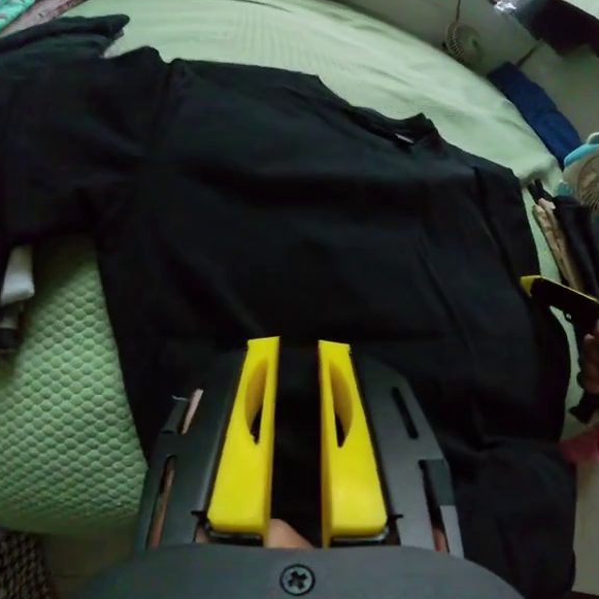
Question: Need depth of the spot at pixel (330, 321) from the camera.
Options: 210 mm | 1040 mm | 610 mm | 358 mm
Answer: 210 mm

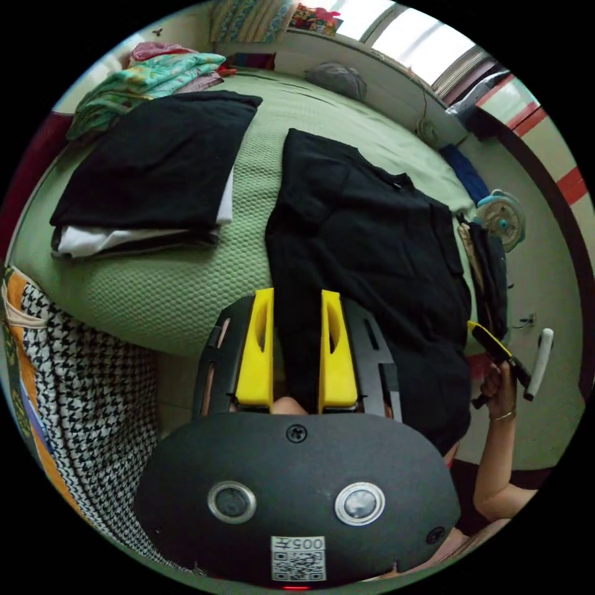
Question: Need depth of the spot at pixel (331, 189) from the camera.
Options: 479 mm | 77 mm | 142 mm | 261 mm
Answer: 261 mm

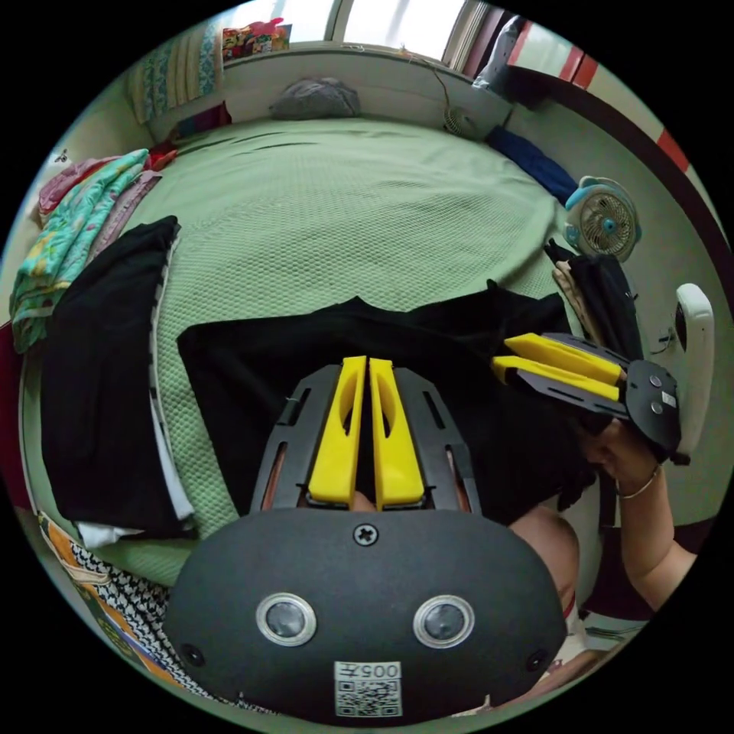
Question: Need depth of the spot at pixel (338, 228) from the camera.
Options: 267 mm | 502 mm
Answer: 267 mm

